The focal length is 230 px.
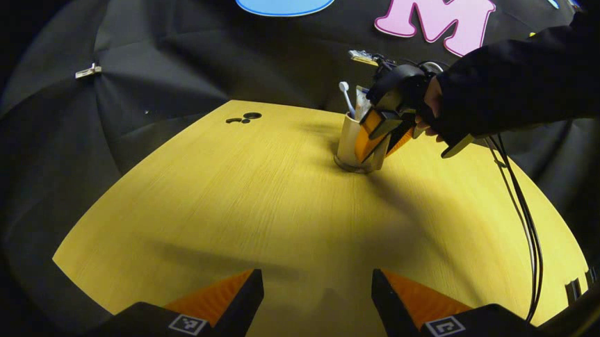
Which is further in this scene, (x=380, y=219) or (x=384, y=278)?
(x=380, y=219)

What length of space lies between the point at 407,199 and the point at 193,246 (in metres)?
0.36

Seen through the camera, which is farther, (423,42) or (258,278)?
(423,42)

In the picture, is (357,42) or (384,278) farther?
(357,42)

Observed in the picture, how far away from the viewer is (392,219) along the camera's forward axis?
320 millimetres

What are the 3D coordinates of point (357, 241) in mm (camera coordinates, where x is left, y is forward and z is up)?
(-77, 279, -112)

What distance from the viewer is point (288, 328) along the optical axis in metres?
0.17

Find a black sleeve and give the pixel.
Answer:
[537, 87]

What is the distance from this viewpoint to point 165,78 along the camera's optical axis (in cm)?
57.3

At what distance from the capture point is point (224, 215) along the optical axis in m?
0.30

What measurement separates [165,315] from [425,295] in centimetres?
13.9

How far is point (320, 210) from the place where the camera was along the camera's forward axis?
329mm

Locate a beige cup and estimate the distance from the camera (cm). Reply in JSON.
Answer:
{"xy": [347, 144], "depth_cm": 39.7}

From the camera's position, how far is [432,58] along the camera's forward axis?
479 millimetres

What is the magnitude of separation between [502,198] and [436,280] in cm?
38.7

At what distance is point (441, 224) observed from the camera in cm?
31.1

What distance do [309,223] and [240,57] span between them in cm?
58.5

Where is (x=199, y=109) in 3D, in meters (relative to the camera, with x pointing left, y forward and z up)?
(0.349, 0.693, 0.232)

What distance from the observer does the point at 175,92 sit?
618 millimetres
